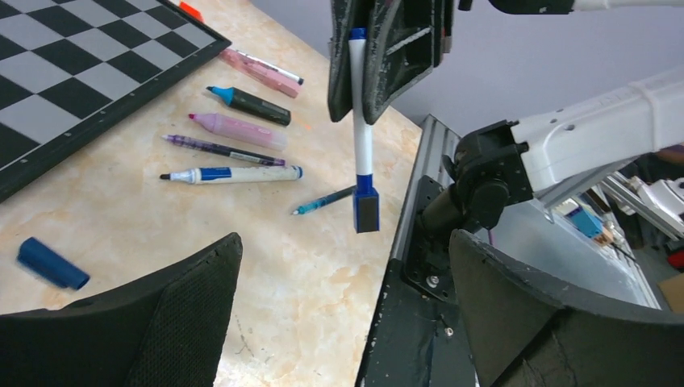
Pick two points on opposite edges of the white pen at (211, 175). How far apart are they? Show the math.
Actual span ≈ 13.6 cm
Opposite edges: (160, 177), (302, 172)
Span in pixels = √((302 - 160)² + (177 - 172)²) = 142 px
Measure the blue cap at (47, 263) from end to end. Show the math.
Actual span ≈ 4.2 cm
Opposite edges: (21, 246), (82, 286)
Span in pixels = √((82 - 21)² + (286 - 246)²) = 73 px
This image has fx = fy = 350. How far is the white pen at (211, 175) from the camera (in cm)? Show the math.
Depth = focal length × actual span / span in pixels = 350 × 13.6 / 142 = 33.5 cm
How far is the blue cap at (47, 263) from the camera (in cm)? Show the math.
Depth = focal length × actual span / span in pixels = 350 × 4.2 / 73 = 20.1 cm
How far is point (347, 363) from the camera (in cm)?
28.3
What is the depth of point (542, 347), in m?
0.08
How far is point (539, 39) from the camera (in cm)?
56.5
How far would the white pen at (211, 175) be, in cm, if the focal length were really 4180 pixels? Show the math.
Depth = focal length × actual span / span in pixels = 4180 × 13.6 / 142 = 400.3 cm
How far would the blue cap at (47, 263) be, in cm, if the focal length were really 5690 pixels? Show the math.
Depth = focal length × actual span / span in pixels = 5690 × 4.2 / 73 = 327.4 cm
